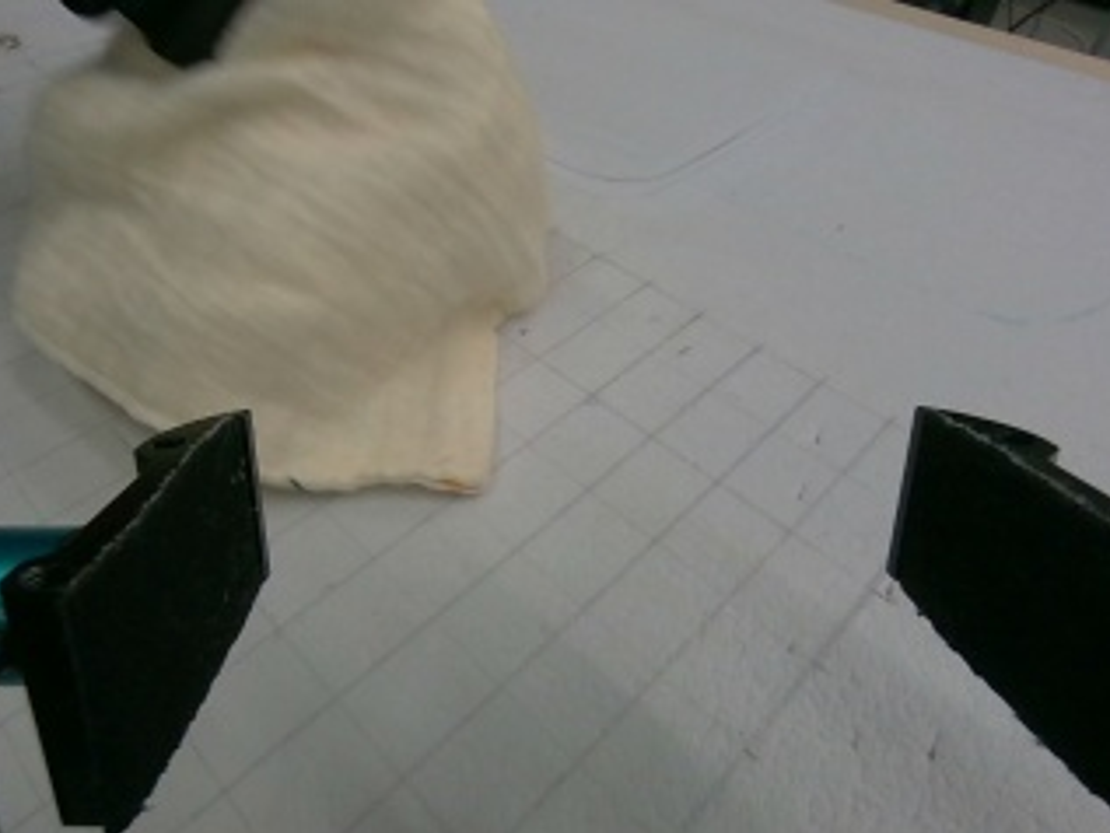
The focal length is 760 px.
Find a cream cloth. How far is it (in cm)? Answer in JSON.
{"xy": [281, 246], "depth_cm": 16.8}
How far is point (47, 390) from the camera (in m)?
0.196
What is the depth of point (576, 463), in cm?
18.1
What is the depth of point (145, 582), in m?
0.072
